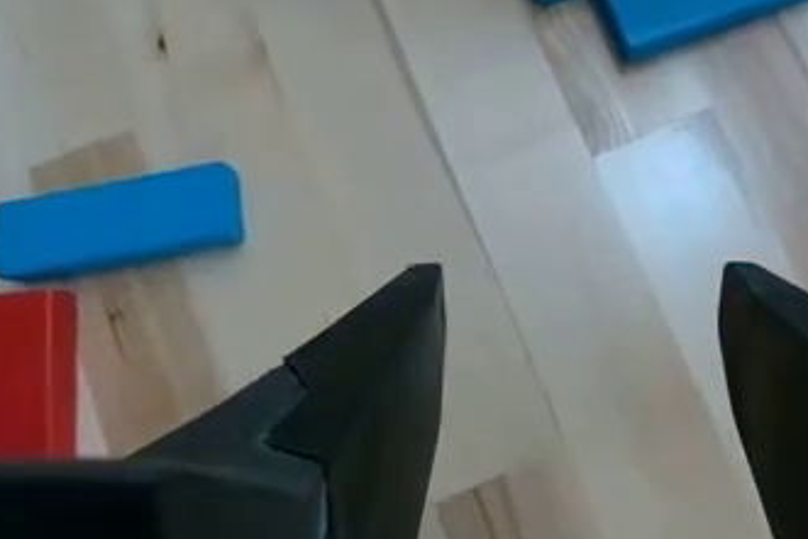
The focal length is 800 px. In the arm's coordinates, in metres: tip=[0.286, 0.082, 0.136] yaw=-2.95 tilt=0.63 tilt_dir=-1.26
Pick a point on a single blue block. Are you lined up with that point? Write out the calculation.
Single blue block: pixel (115, 218)
Where the gripper would land if it went straight down: (581, 343)
Offset right in the picture ≈ -0.144 m
Offset up in the picture ≈ 0.037 m
Picture right, in the arm's axes = (cos(yaw), sin(yaw)) = (cos(-2.95), sin(-2.95)) = (-0.982, -0.190)
Picture up, in the arm's axes = (-sin(yaw), cos(yaw)) = (0.190, -0.982)
Move = offset right × picture right + offset up × picture up = -0.144 × (-0.982, -0.190) + 0.037 × (0.190, -0.982) = (0.148, -0.009) m
Goal = tip + move = (0.286, 0.082) + (0.148, -0.009) = (0.434, 0.073) m
Distance to move = √(0.148² + (-0.009)²) = 0.148 m
Lined up (within 0.02 m)? 0.148 ≥ 0.02, so no
